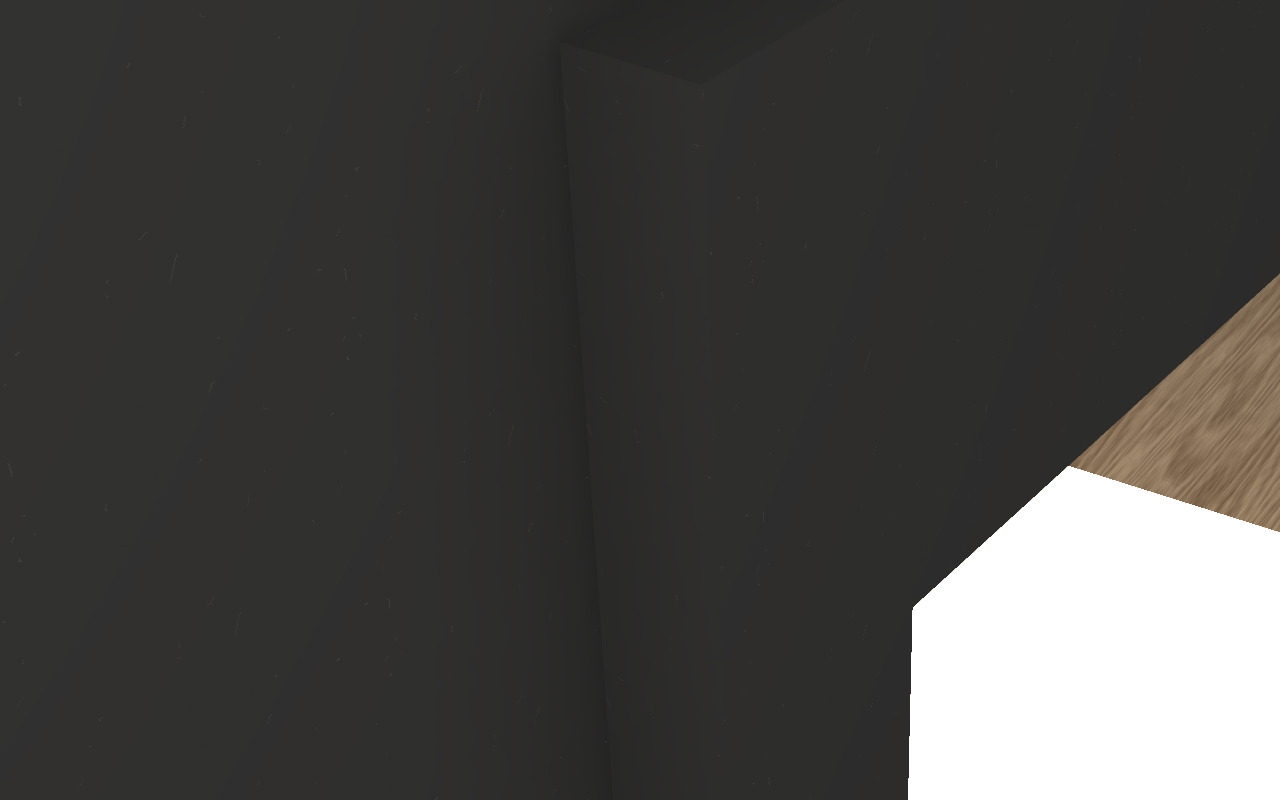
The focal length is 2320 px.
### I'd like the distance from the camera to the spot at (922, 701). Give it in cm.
62.6 cm

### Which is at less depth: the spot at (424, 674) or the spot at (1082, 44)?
the spot at (424, 674)

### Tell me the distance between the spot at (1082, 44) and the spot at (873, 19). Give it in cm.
12.7 cm

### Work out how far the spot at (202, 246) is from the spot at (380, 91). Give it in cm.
3.3 cm

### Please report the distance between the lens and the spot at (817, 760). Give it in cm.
40.1 cm

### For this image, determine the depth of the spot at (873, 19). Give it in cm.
33.8 cm

